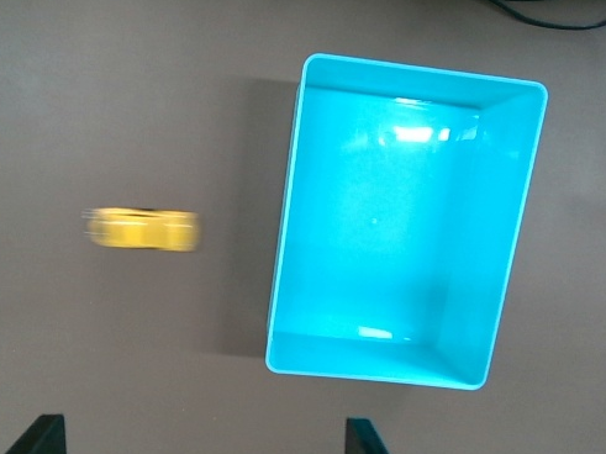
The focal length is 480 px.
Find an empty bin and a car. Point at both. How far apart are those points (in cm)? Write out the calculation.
Empty bin: pixel (405, 222), depth: about 58.0 cm
Car: pixel (143, 230), depth: about 54.3 cm
Offset in the image plane: about 31.0 cm
Depth offset = 58.0 - 54.3 = 3.7 cm
Straight-line distance = sqrt(offset in the image plane^2 + depth offset^2) = sqrt(31.0^2 + 3.7^2) = 31.2 cm
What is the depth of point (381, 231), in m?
0.581
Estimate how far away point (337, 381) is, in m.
0.614
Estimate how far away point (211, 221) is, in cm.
57.4
